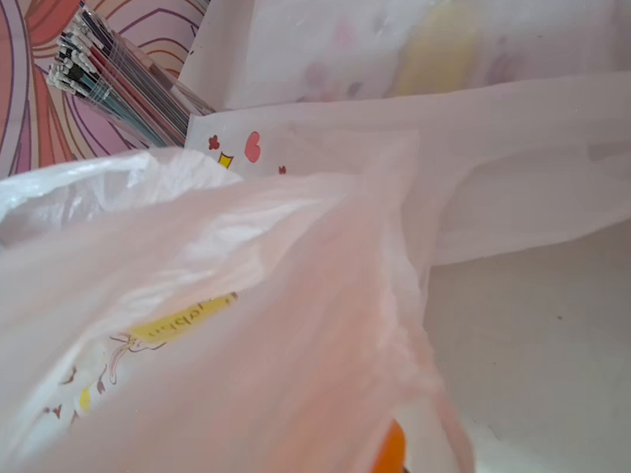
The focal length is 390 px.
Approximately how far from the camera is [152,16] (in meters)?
0.63

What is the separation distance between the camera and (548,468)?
0.698 feet

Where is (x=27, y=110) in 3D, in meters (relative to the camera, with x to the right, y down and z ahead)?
(-0.423, -0.173, 0.526)

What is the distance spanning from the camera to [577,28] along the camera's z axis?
0.28m

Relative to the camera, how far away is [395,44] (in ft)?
1.19

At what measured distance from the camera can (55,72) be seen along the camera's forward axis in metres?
0.39

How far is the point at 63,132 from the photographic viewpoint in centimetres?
56.4

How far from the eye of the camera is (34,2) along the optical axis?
51.2 cm

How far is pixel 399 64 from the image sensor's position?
0.36 metres

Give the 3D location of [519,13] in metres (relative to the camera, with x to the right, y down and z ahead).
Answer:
(0.134, -0.140, 0.307)

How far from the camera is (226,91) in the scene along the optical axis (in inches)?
20.77
